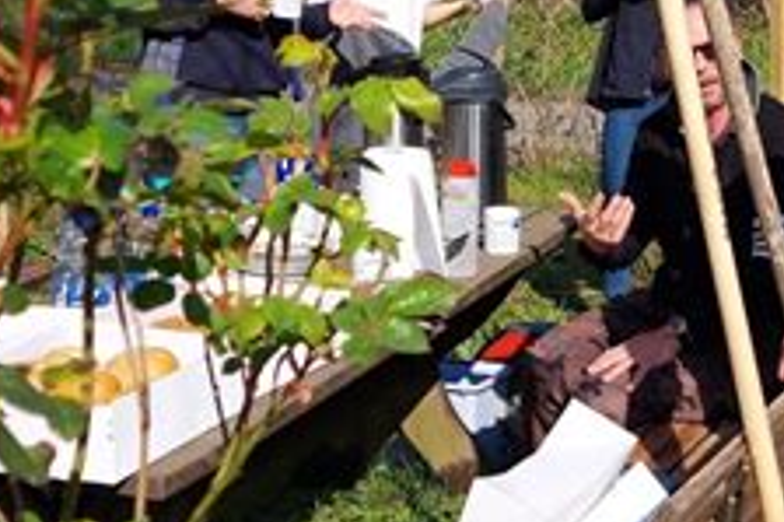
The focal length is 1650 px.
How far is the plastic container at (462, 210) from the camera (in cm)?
381.2
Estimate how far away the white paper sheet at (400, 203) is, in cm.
346.3
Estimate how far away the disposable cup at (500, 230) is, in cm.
402.3
